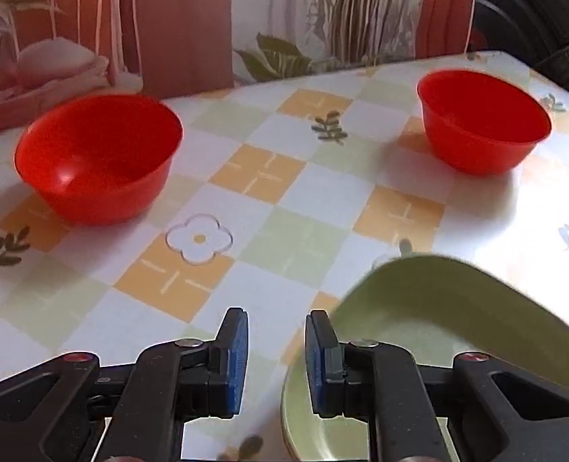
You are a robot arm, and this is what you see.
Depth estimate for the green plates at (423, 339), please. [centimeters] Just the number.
25.5

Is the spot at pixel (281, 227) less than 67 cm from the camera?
yes

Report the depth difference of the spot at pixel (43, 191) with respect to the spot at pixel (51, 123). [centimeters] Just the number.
-5.2

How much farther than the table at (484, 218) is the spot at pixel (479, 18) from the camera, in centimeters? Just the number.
42.8

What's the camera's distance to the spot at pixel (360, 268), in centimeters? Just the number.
32.4

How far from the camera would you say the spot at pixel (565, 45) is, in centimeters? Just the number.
66.8

